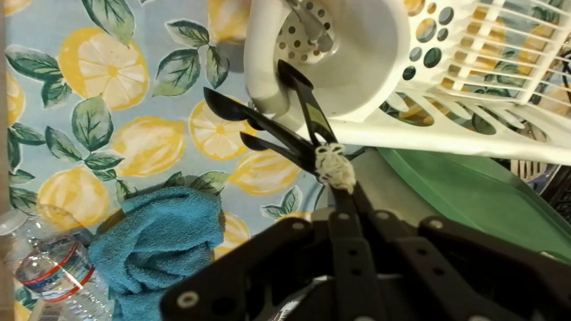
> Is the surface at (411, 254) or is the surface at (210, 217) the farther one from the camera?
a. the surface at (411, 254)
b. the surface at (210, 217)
b. the surface at (210, 217)
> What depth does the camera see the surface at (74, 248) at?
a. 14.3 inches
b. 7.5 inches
a. 14.3 inches
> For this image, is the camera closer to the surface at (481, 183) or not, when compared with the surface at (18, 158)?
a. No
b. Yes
a. No
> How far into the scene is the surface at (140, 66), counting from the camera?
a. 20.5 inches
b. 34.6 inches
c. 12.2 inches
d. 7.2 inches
c. 12.2 inches
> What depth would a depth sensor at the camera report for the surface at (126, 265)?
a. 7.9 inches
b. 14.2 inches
b. 14.2 inches
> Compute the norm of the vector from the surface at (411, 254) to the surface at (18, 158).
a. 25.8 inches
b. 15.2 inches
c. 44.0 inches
b. 15.2 inches
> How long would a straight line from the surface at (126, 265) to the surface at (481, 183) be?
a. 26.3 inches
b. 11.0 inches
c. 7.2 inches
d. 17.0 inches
d. 17.0 inches
